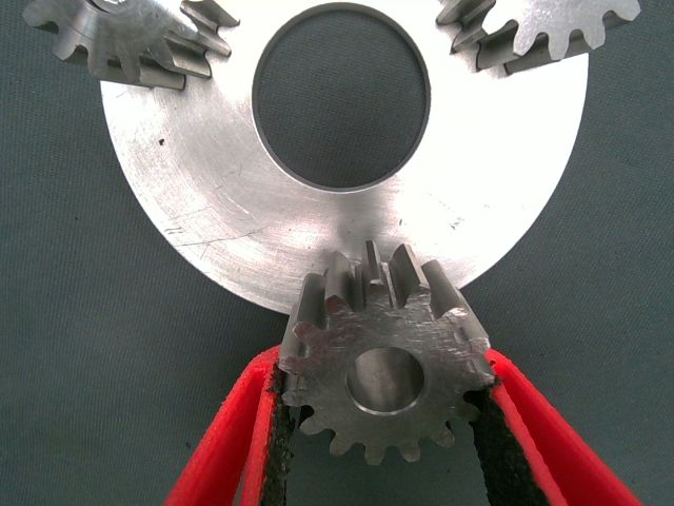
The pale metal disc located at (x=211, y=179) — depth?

Roughly 12.4 centimeters from the viewpoint.

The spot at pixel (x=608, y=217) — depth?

Roughly 13.3 centimeters from the viewpoint.

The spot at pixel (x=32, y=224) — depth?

Roughly 13.6 centimeters from the viewpoint.

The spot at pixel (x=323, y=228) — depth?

Roughly 12.8 centimeters from the viewpoint.

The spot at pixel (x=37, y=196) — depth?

Roughly 13.4 centimeters from the viewpoint.

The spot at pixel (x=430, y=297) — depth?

Roughly 7.3 centimeters from the viewpoint.

